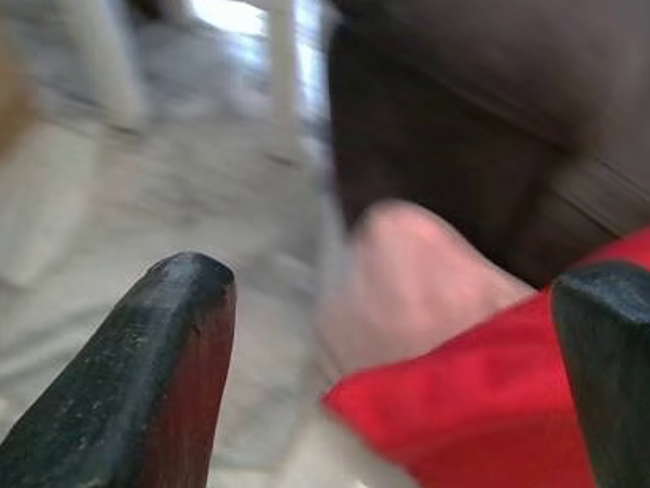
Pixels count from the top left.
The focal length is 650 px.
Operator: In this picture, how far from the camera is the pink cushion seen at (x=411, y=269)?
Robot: Approx. 55.5 cm
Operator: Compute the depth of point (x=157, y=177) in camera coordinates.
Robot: Approx. 99.0 cm
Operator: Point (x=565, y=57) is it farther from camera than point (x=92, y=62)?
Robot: No
